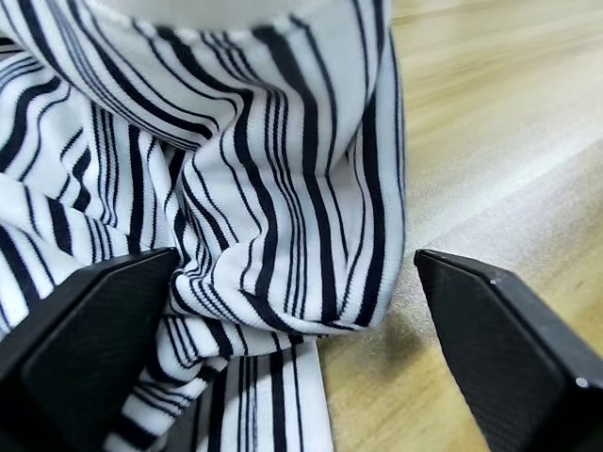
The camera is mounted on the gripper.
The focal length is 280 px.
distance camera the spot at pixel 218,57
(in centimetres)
6.5

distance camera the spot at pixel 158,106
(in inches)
3.3

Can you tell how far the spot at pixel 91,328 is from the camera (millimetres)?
62

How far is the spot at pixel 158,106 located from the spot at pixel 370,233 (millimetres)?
73

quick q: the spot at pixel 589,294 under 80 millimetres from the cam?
No.

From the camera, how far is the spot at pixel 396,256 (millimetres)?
85

